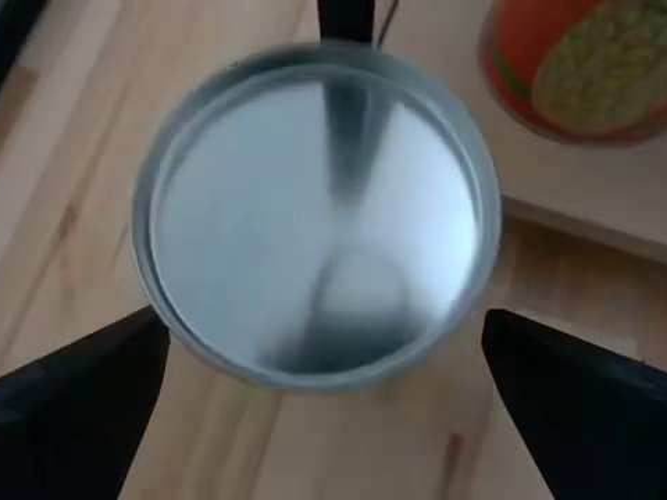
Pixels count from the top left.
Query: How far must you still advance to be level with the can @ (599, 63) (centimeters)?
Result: 1.6 centimeters.
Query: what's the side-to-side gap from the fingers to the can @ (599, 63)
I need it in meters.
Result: Right by 0.060 meters.
